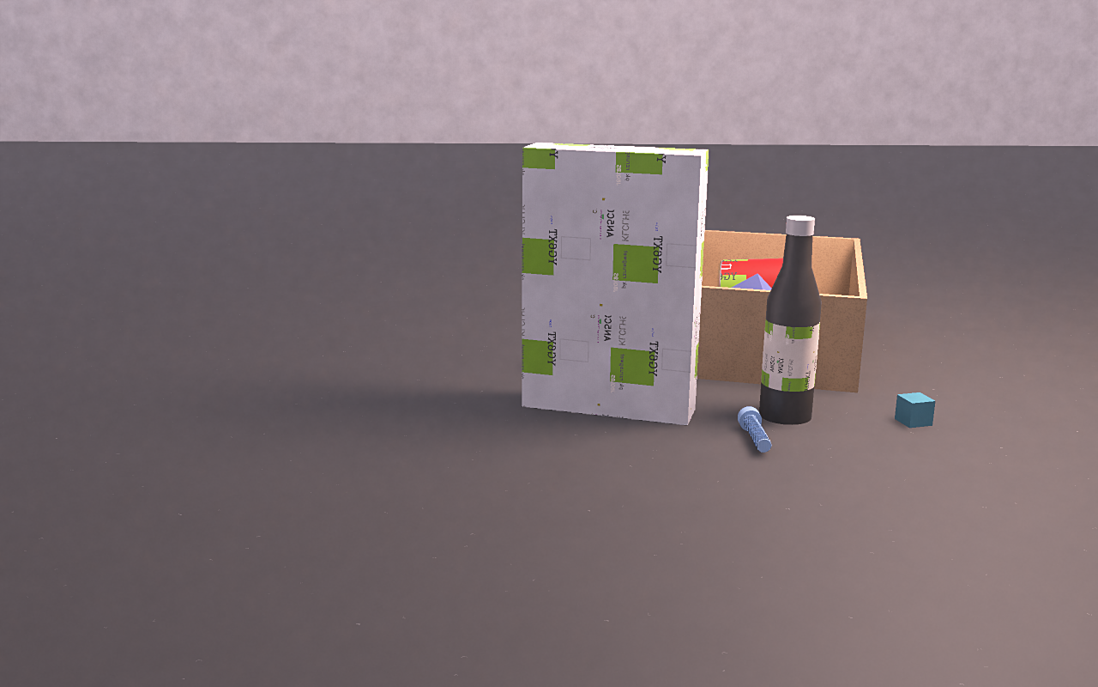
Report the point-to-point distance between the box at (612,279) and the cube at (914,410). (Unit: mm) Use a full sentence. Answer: Taking depth into account, the box at (612,279) and the cube at (914,410) are 370 millimetres apart.
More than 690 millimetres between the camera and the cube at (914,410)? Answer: yes
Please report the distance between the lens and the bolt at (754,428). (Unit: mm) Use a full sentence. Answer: The bolt at (754,428) lies at roughly 1131 millimetres from the camera.
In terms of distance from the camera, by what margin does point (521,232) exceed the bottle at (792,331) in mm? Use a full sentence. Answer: Relative to the camera, point (521,232) is deeper than the bottle at (792,331) by 1102 millimetres.
